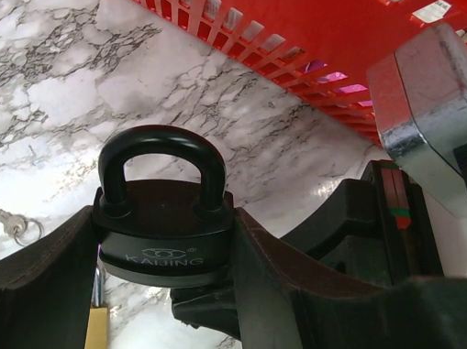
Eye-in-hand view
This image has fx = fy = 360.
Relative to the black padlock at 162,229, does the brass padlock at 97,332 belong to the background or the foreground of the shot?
the background
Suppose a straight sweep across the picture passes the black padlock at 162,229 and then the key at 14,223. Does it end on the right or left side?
left
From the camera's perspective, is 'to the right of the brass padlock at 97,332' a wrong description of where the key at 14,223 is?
yes
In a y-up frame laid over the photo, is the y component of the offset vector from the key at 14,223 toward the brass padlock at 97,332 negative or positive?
negative
